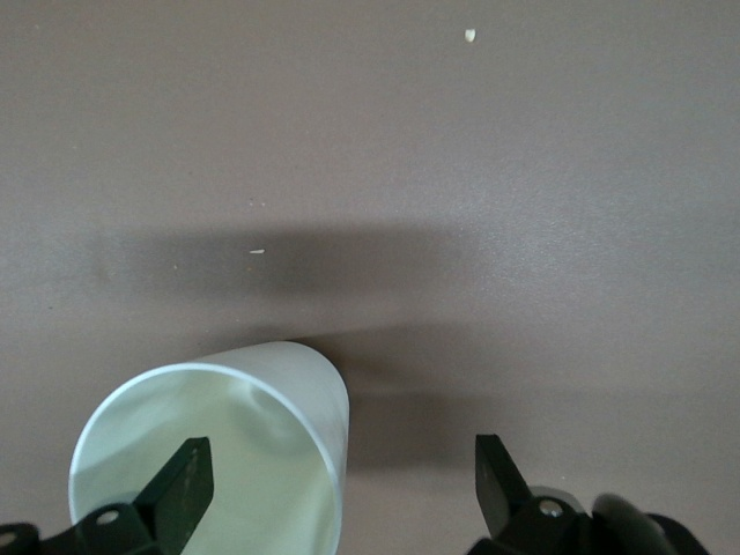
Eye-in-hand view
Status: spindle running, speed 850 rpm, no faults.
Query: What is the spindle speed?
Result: 850 rpm
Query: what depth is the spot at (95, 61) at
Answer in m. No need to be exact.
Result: 0.20
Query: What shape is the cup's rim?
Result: Round
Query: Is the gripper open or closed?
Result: The gripper is open, with its two fingers apart.
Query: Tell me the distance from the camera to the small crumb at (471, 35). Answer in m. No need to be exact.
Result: 0.18
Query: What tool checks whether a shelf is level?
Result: A spirit level
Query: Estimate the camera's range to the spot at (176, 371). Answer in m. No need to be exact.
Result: 0.13
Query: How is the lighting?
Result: The lighting is fairly dim, with soft shadows and a faint sheen on the surface.
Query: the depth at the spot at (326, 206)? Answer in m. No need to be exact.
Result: 0.19
